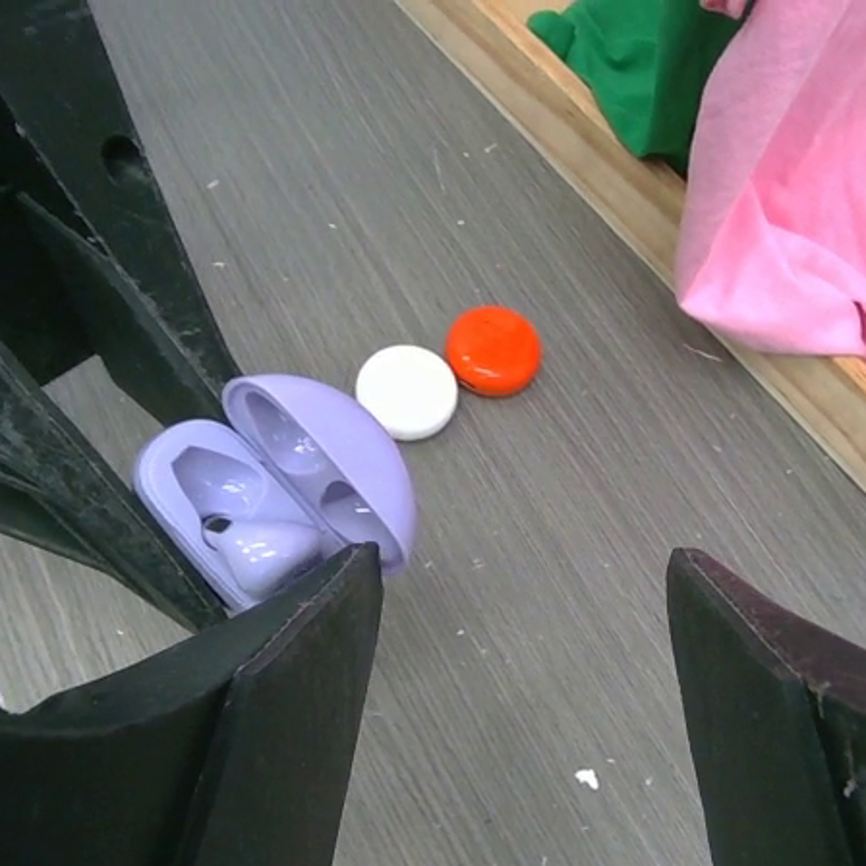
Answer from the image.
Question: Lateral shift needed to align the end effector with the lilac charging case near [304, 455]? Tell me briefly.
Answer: Roughly 40 millimetres left for the lilac charging case.

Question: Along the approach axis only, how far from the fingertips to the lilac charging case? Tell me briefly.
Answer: About 11 millimetres along the axis.

